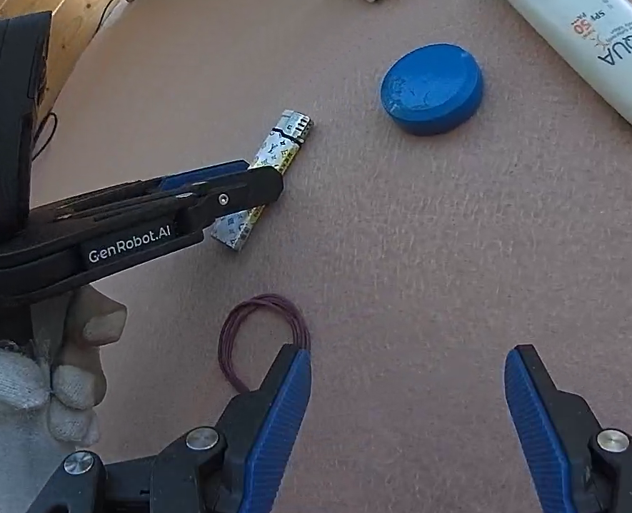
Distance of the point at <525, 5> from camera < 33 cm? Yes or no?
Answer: Yes
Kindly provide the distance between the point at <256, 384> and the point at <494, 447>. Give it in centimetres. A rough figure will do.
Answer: 11
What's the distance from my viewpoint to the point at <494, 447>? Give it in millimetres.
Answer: 138
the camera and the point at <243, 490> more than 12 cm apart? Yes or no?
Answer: No
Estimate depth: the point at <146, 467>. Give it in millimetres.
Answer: 78
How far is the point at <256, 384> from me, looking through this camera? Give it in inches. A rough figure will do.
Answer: 8
